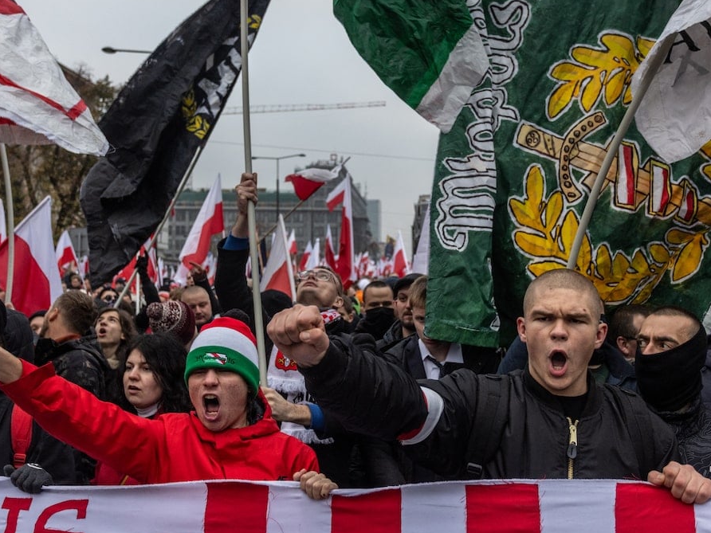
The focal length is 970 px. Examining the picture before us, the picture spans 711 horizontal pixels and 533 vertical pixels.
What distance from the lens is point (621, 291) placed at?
496 centimetres

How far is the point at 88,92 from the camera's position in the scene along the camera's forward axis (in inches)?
1330

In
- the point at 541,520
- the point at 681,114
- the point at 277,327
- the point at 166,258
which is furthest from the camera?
the point at 166,258

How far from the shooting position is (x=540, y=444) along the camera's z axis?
2.74 m

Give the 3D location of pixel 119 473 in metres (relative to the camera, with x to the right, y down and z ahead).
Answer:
(-0.87, 0.76, 3.59)

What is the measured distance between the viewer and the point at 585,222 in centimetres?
423

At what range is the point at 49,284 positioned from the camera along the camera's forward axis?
26.4 feet

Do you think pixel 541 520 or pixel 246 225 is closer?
pixel 541 520

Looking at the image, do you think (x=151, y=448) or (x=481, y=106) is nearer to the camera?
(x=151, y=448)

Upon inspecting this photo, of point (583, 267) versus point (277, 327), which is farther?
point (583, 267)

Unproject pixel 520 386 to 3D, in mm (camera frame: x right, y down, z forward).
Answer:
(469, 343, 2794)

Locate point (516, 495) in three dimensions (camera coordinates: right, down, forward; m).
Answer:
(0.47, 0.67, 2.85)

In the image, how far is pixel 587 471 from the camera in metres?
2.78

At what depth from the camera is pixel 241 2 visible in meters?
4.37

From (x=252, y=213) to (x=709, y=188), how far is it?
2.42m

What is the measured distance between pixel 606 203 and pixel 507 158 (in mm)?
560

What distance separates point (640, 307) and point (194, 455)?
8.17ft

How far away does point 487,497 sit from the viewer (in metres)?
2.88

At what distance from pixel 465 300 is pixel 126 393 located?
156cm

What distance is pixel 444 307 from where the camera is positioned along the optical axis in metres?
4.44

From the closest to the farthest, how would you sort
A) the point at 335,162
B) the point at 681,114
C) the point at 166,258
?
the point at 681,114 < the point at 335,162 < the point at 166,258

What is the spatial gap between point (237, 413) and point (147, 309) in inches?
114

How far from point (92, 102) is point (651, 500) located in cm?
3381
